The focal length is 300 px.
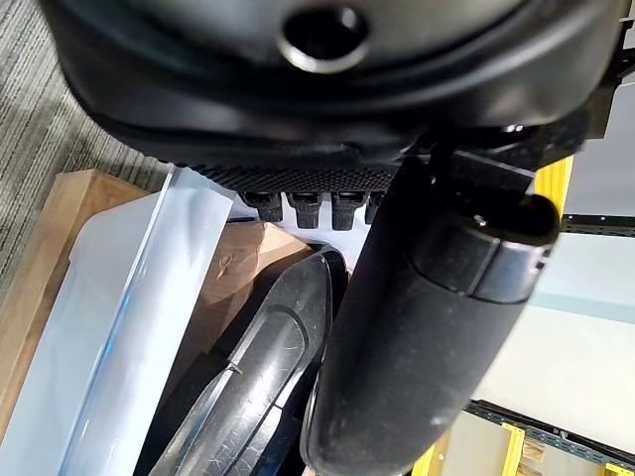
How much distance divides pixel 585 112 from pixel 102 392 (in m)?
0.201

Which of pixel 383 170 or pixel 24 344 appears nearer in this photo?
pixel 383 170

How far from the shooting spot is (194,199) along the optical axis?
15.2 cm

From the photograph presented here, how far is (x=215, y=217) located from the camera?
15.8 cm

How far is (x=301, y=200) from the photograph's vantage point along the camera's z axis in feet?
0.430

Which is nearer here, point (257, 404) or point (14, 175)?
point (257, 404)

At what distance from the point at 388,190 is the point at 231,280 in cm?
24.2

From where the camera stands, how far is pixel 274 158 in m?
0.061

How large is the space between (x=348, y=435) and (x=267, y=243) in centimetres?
23.4

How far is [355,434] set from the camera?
0.079 meters

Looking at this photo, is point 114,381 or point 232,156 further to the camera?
point 114,381

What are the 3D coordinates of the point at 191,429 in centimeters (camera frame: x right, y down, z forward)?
(-9.7, 12.1, 20.8)

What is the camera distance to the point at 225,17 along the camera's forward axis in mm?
40

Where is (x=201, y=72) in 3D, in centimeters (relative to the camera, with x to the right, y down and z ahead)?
(-2.0, -2.7, 4.5)

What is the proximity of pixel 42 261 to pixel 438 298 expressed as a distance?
56.4cm

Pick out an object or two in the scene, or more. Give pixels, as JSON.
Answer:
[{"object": "wall", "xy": [149, 297]}]

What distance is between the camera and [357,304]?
2.77 inches

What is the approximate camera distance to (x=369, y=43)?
41mm
